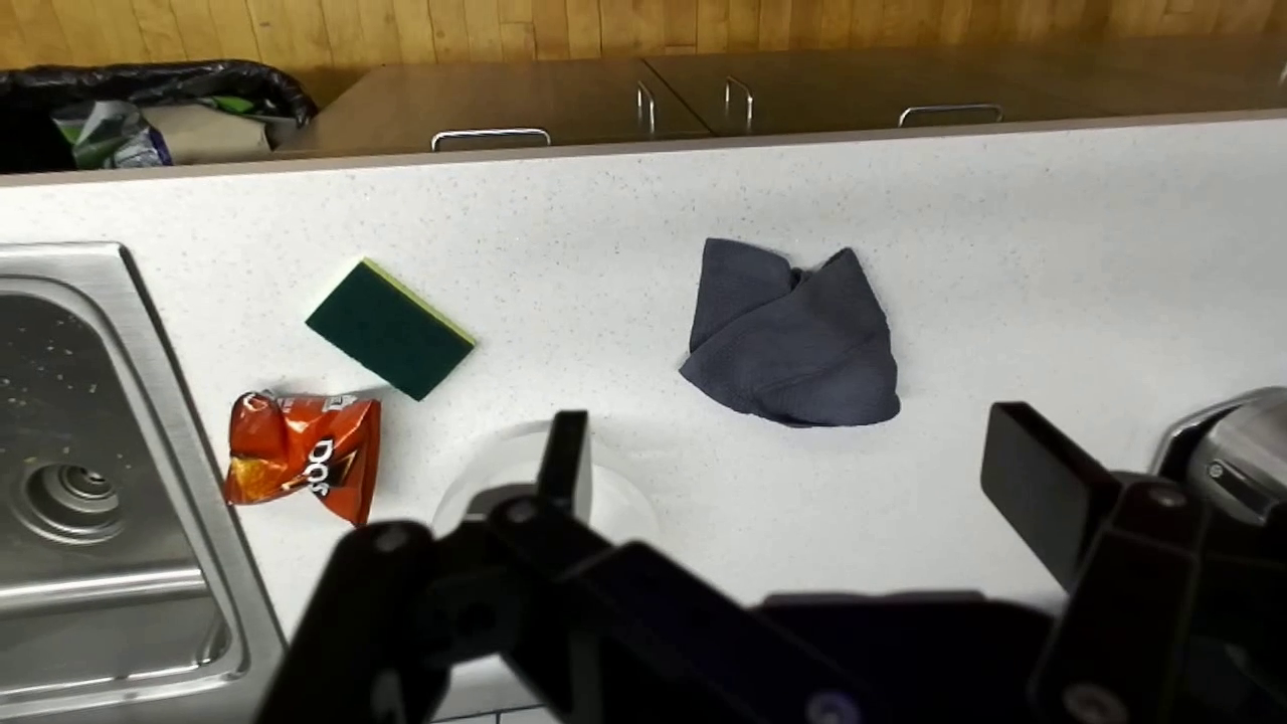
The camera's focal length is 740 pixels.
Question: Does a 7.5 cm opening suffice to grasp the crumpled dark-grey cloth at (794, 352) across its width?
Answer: nope

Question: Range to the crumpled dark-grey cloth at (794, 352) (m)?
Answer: 0.620

